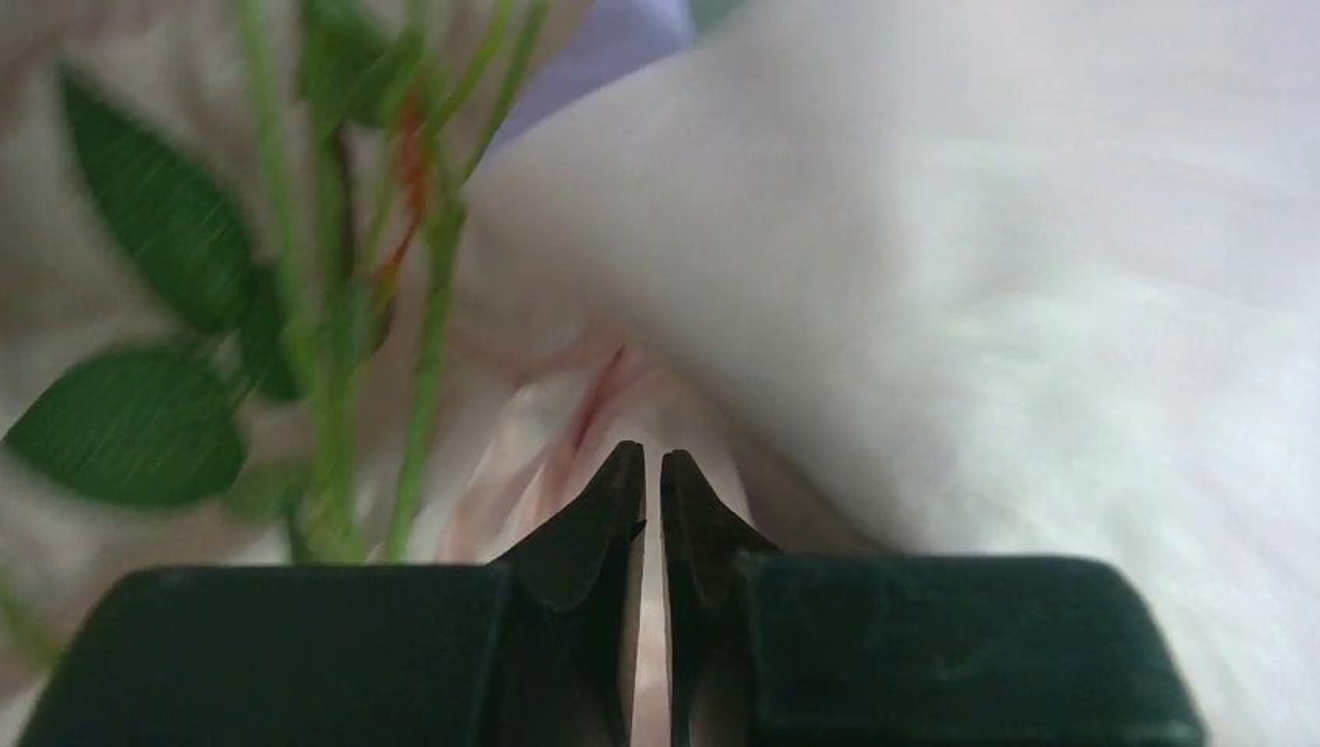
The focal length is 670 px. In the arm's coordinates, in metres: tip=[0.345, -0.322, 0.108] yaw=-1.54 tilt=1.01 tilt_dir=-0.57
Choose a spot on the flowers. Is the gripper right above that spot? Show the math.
Flowers: at (319, 389)
Where the gripper would land: (521, 425)
Offset right in the image ≈ -0.048 m
Offset up in the image ≈ 0.012 m
Image right, in the arm's axes = (cos(yaw), sin(yaw)) = (cos(-1.54), sin(-1.54)) = (0.031, -1.000)
Image up, in the arm's axes = (-sin(yaw), cos(yaw)) = (1.000, 0.031)
Move = offset right × image right + offset up × image up = -0.048 × (0.031, -1.000) + 0.012 × (1.000, 0.031) = (0.011, 0.048) m
New position = tip + move = (0.345, -0.322) + (0.011, 0.048) = (0.356, -0.274) m
Distance to move = √(0.011² + 0.048²) = 0.049 m
Lined up (within 0.02 m)? 0.049 ≥ 0.02, so no
